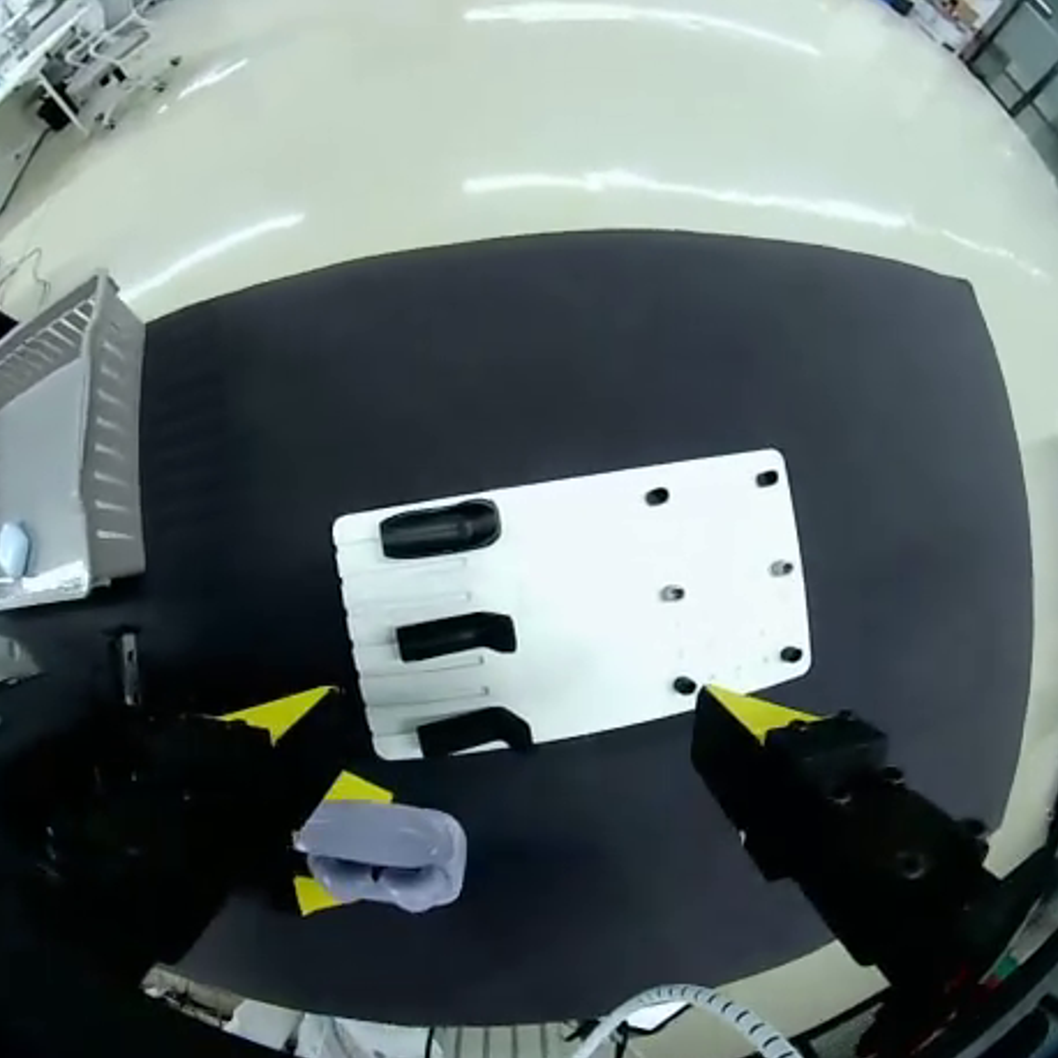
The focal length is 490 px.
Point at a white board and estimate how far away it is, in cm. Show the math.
Location: (587, 562)
Endpoints: (557, 482), (593, 731)
Size in the image = √((593 − 557)² + (731 − 482)²) = 252 px
Physical size ≈ 15.5 cm
Distance from the camera = focal length × physical size ÷ size in the image = 490 × 15.5 ÷ 252 = 30.1 cm
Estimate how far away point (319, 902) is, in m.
0.117
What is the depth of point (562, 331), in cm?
30.5
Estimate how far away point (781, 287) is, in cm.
31.9
